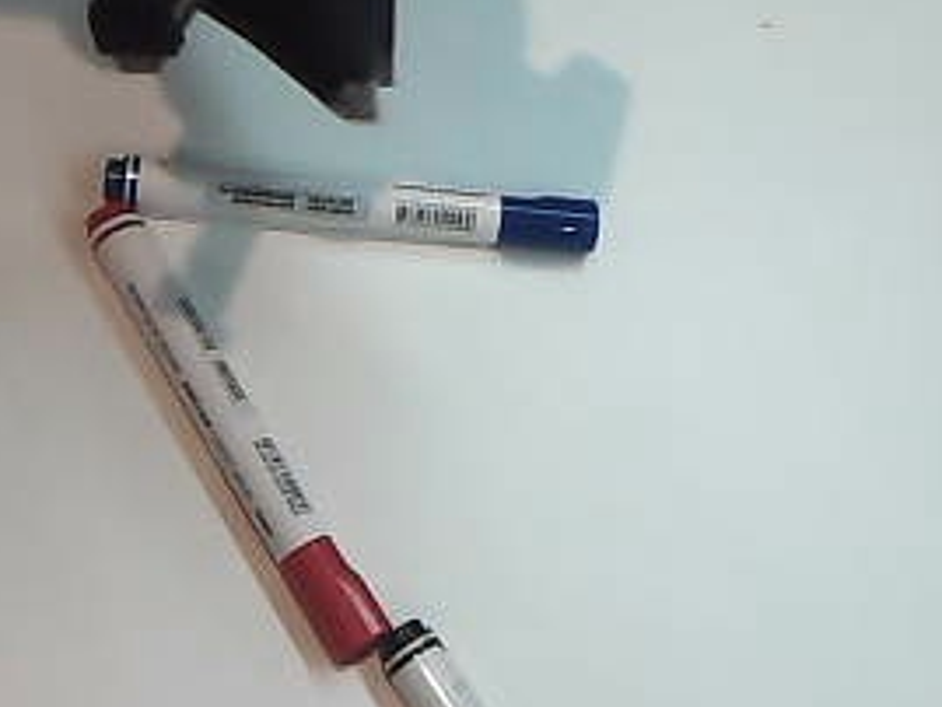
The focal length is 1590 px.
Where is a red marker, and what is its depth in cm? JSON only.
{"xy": [260, 474], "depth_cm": 42.1}
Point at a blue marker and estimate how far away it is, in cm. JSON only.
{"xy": [400, 211], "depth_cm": 48.2}
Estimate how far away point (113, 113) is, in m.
0.47
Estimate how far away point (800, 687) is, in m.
0.45
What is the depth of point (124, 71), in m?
0.48
